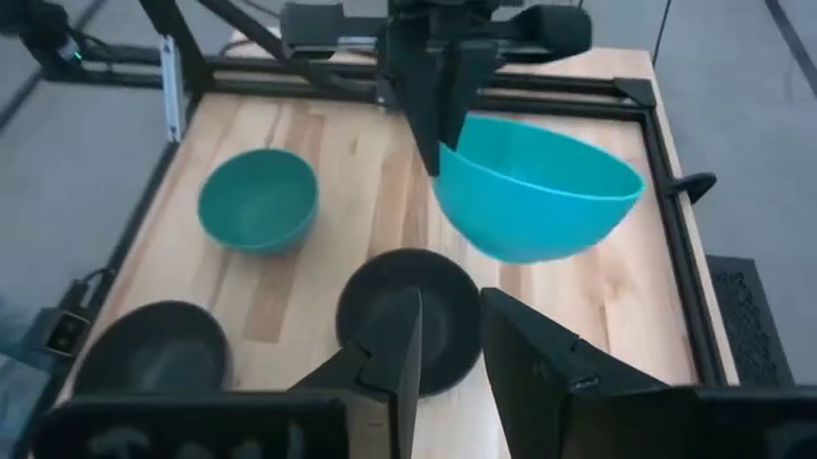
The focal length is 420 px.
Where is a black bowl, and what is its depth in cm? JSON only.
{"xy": [410, 268], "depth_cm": 45.8}
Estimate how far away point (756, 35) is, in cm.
219.4
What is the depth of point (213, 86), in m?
0.693
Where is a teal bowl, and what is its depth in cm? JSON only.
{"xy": [538, 193], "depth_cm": 23.2}
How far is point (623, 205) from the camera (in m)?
0.236
